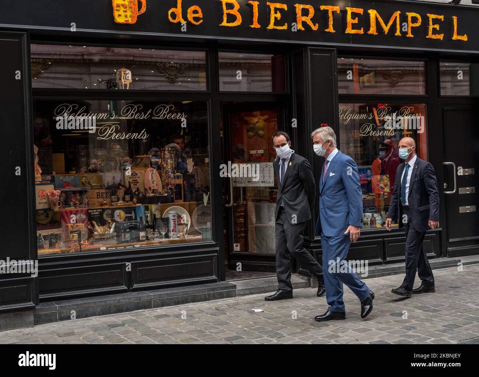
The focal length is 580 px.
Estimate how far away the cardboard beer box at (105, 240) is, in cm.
753.5
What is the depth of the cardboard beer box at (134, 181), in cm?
778.9
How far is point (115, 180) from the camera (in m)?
7.645
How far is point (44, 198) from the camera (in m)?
7.227
